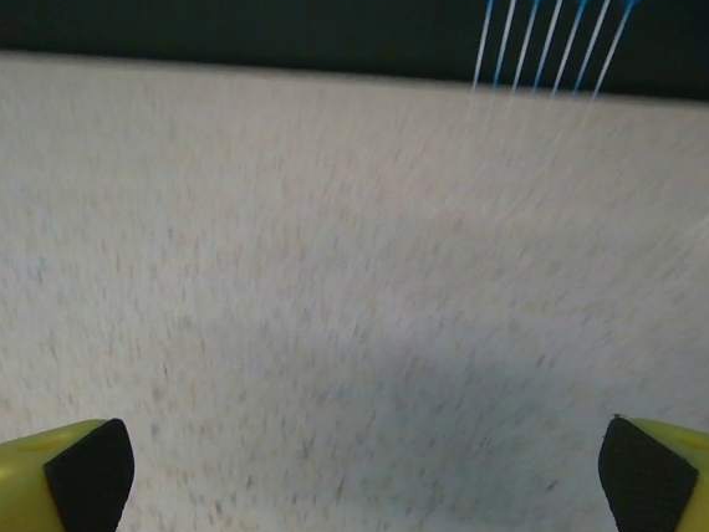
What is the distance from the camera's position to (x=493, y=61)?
0.437 m

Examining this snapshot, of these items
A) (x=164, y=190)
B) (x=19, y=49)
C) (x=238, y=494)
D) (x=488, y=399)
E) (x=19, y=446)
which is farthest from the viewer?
(x=19, y=49)

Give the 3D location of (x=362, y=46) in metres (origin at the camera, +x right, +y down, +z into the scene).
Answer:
(0.007, -0.202, 0.445)

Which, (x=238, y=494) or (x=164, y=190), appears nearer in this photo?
(x=238, y=494)

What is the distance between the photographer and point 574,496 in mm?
213

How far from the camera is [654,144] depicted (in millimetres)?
388

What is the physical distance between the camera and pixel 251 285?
0.955 ft

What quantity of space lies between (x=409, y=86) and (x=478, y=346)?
278 mm

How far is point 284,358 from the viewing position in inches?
10.20

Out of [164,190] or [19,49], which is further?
[19,49]

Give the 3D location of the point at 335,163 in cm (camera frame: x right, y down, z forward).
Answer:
(-1.5, -7.8, 36.9)

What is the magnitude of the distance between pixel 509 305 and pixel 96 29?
1.526ft

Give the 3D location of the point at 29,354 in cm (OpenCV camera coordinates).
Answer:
(-17.4, 4.8, 26.0)

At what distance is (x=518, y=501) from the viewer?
212mm

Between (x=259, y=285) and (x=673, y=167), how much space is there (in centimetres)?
32.3

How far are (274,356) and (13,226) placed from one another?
21.0 centimetres

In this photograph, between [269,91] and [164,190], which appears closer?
[164,190]

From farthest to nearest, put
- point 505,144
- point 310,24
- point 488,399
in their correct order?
1. point 310,24
2. point 505,144
3. point 488,399

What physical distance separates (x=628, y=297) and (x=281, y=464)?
0.218 metres

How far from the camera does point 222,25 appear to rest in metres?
0.451

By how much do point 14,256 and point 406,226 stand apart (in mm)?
251

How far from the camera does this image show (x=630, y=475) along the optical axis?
84mm

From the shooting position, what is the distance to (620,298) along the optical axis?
285 mm
